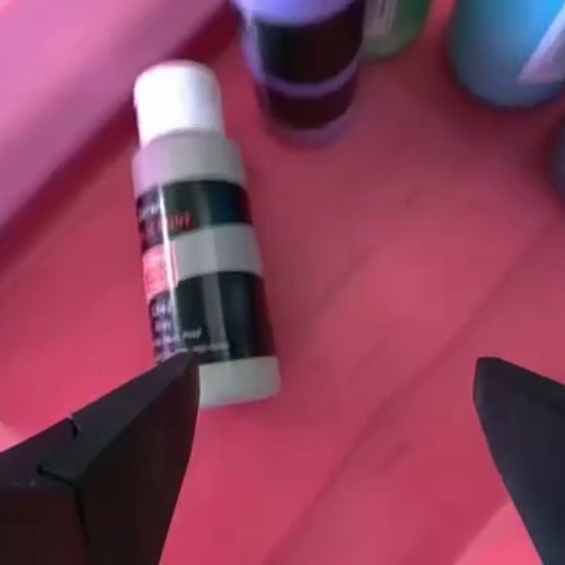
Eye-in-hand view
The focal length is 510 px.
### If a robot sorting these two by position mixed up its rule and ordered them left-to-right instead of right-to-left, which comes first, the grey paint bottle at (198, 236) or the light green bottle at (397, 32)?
the grey paint bottle

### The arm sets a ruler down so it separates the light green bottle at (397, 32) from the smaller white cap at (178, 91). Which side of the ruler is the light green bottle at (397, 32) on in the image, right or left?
right

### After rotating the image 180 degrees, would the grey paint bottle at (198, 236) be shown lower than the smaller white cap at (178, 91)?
no

